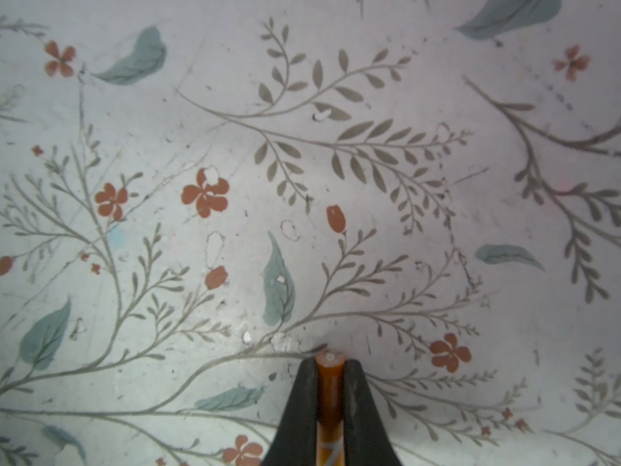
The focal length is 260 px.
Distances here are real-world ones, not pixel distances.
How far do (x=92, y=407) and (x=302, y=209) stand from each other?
0.368 ft

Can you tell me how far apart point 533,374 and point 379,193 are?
0.085 meters

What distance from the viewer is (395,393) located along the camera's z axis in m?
0.098

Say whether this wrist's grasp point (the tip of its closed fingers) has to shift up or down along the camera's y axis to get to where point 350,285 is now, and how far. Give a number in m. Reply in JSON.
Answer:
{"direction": "up", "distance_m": 0.030}

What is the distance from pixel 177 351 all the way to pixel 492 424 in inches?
4.83

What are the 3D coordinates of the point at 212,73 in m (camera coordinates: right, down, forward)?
(-0.034, -0.053, 0.094)

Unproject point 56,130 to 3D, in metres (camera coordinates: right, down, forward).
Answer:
(-0.093, -0.035, 0.102)

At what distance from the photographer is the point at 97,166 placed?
0.335ft

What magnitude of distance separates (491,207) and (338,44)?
7.5cm

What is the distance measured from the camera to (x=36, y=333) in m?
0.112

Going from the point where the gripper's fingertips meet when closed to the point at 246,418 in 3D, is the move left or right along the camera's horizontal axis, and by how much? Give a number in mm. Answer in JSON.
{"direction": "left", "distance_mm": 31}

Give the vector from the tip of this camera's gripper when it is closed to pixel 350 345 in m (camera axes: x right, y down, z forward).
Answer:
(0.008, -0.009, 0.003)

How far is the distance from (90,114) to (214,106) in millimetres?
46

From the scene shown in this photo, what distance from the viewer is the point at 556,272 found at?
86 mm

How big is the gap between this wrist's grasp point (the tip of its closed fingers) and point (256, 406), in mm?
32

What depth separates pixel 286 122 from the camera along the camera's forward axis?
0.092 metres

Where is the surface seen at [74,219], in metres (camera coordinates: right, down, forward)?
(-0.088, -0.005, 0.105)

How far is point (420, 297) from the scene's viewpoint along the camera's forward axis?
0.305ft

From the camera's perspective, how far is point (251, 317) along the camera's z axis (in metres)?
0.101

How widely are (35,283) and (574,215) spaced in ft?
0.659

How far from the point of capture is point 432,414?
0.318ft

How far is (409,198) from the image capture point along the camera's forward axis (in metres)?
0.090
